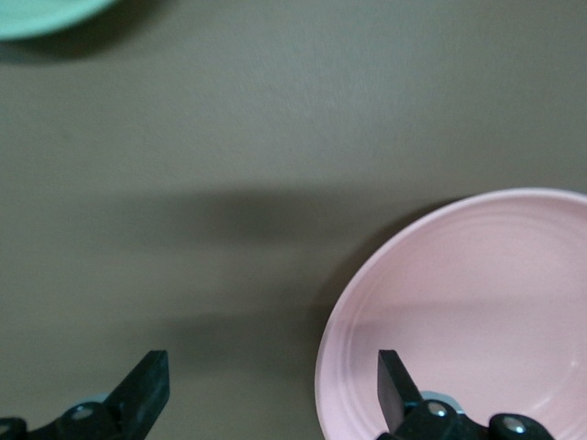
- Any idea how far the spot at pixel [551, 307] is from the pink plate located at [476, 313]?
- 4.3 cm.
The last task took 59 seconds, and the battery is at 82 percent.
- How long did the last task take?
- The last task took 59 seconds.
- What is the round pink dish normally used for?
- Holding or serving food.
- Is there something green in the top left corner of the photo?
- Yes, there is.
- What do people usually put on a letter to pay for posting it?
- A postage stamp.
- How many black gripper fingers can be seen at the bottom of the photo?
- Two.
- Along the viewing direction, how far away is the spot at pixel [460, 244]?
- 18.9 cm.
